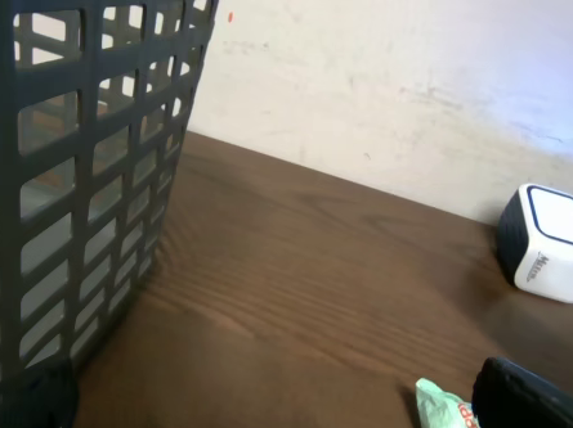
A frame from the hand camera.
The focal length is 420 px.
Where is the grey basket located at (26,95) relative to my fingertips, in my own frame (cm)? The move that takes the tool tip to the grey basket located at (26,95), in its own frame, is 6.5 centimeters left, 5.6 centimeters up and 4.4 centimeters forward.
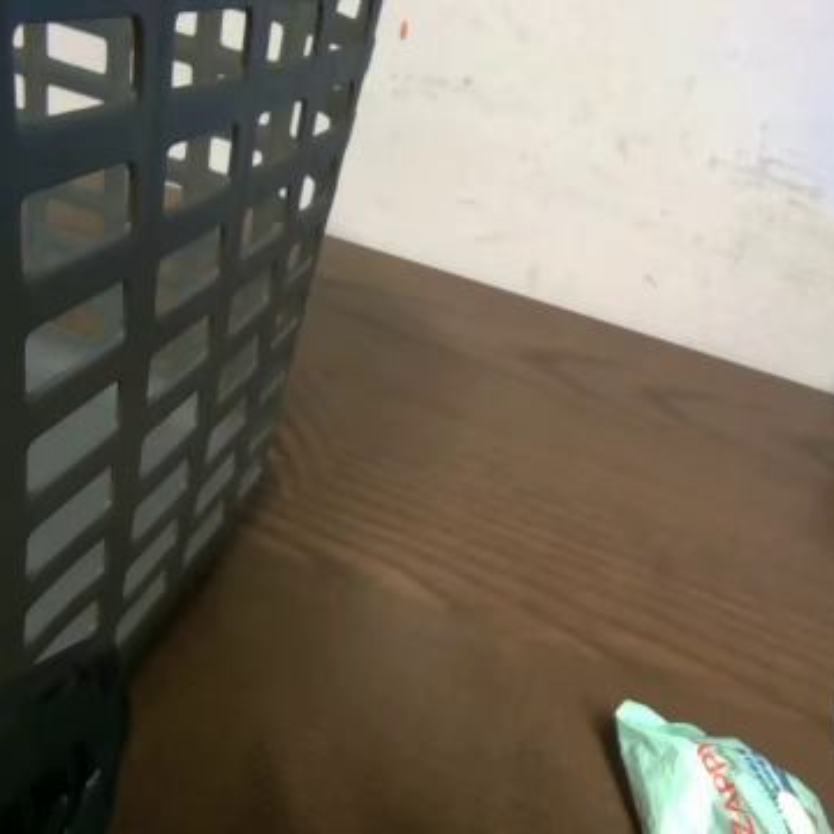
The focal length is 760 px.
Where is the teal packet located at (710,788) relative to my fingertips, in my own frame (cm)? The move that takes the tool tip to the teal packet located at (710,788), in its own frame, is 7.4 centimeters right, 13.8 centimeters down and 9.1 centimeters forward.
